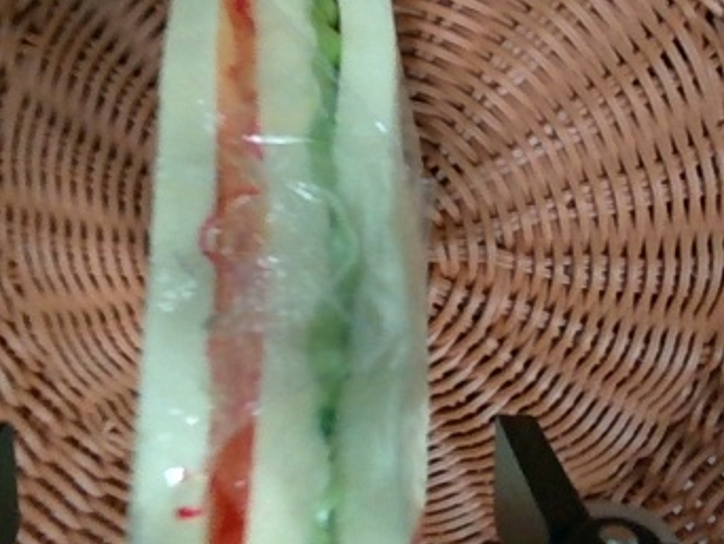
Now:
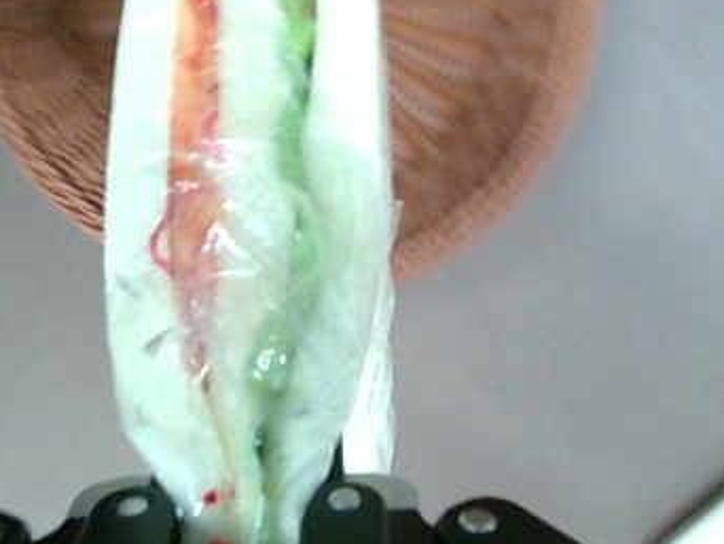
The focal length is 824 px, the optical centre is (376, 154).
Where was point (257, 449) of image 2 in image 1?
moved
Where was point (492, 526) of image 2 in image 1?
on the gripper
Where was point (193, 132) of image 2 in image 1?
moved
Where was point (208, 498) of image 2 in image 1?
moved
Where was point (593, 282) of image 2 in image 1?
out of view
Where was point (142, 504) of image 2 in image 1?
on the gripper
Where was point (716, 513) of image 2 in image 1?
out of view
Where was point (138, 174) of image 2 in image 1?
moved
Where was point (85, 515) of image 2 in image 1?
on the gripper
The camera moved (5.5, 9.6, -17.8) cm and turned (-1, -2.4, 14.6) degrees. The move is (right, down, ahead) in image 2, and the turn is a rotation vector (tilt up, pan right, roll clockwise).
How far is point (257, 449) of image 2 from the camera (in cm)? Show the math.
Match in image 1: it moved, so can't triangulate
Depth ≈ 11.7 cm
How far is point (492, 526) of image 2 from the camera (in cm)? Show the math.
Match in image 1: it moves with the camera, so can't triangulate
Depth ≈ 10.7 cm
